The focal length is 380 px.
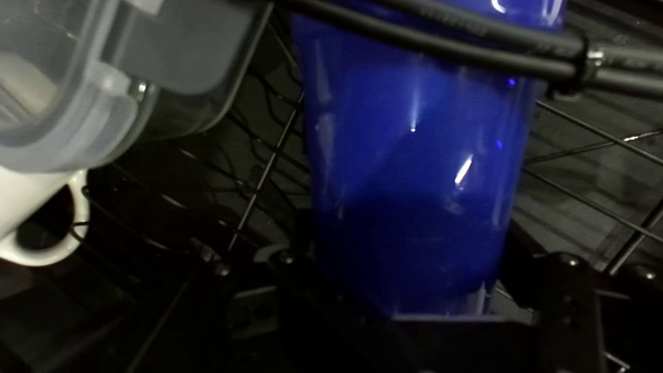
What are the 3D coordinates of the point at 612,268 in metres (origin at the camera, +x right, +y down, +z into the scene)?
(0.131, 0.038, 0.177)

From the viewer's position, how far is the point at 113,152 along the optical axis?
10.5 cm

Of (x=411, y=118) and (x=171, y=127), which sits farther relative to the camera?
(x=171, y=127)

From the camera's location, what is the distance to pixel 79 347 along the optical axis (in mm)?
163

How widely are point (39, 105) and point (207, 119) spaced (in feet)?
0.182

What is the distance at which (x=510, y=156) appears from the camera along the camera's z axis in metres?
0.112

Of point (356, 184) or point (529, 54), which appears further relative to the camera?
point (356, 184)

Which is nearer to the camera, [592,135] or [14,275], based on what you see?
[592,135]

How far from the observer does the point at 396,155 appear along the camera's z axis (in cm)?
10.7

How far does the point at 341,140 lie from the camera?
11.2 cm

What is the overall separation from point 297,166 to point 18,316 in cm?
22.5

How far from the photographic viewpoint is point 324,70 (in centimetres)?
10.8

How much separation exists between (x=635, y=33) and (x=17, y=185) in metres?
0.307

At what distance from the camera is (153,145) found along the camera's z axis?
10.06 inches

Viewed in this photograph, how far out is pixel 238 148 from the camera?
0.237 meters

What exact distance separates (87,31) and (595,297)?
13.8cm

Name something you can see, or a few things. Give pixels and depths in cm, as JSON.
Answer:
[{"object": "glossy blue cup", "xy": [414, 129], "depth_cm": 10.3}, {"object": "white mug", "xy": [57, 253], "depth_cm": 23.2}]

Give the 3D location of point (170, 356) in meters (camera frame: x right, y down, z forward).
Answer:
(-0.034, 0.035, 0.080)
